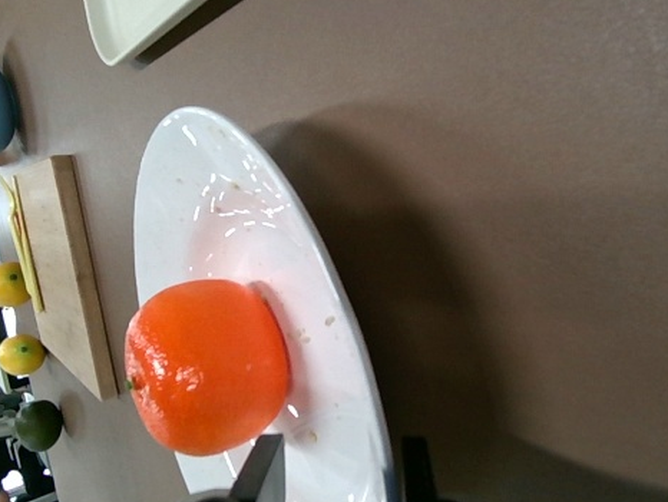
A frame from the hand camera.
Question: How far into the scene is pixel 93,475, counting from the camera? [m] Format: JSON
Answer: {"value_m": 0.753}

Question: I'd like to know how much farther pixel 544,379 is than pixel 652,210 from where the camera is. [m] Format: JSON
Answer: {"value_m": 0.029}

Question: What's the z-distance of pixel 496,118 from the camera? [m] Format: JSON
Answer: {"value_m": 0.140}

